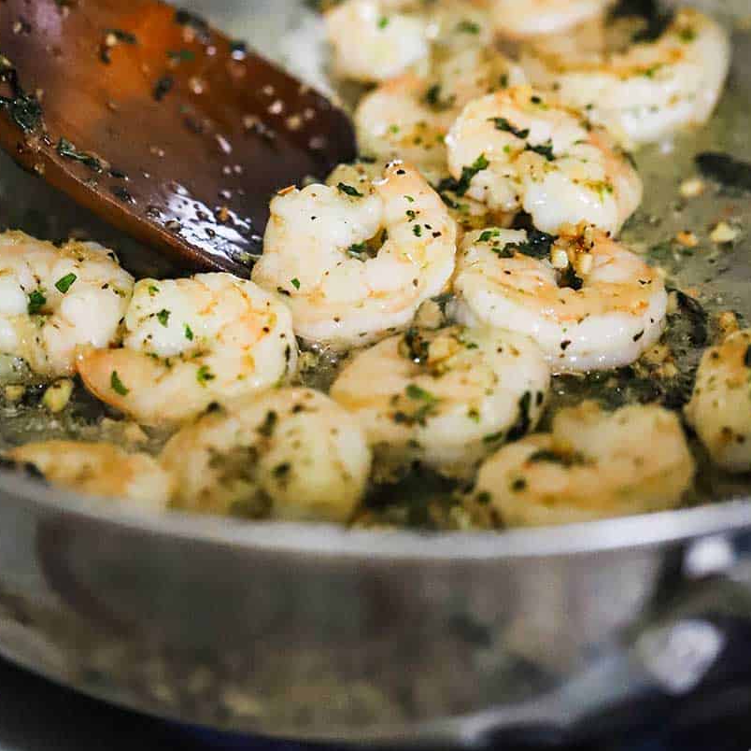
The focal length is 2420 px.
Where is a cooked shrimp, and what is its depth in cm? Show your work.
Pixel: (587, 468)
Edge pixels: (474, 496), (685, 446)
Span in pixels = sqrt((685 - 474)**2 + (496 - 446)**2) = 217 px
Actual span ~ 4.7 cm
Distance from the camera = focal length * actual span / span in pixels = 2420 * 4.7 / 217 = 52.4 cm
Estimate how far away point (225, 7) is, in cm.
72.6
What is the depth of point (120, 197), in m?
0.62
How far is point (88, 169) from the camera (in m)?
0.62
